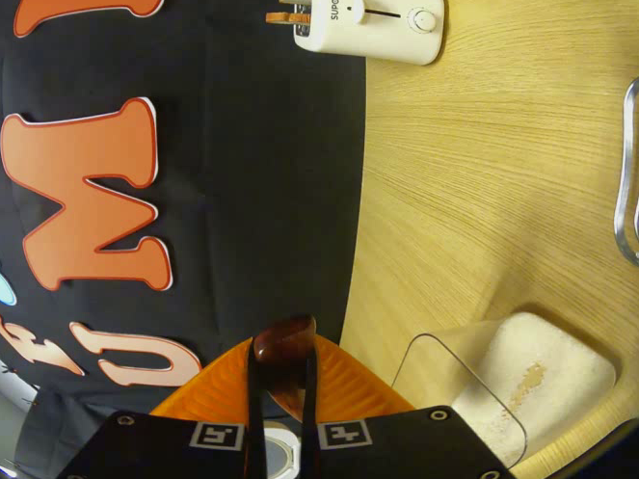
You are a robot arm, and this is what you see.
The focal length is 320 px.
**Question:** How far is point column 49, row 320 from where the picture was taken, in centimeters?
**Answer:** ~52.1 cm

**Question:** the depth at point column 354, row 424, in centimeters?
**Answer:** ~7.4 cm

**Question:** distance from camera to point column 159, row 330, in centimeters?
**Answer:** ~58.8 cm

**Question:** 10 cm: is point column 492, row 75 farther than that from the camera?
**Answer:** yes

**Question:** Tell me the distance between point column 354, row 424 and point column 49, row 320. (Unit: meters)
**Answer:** ~0.824 m

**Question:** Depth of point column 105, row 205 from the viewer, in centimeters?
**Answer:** ~42.0 cm

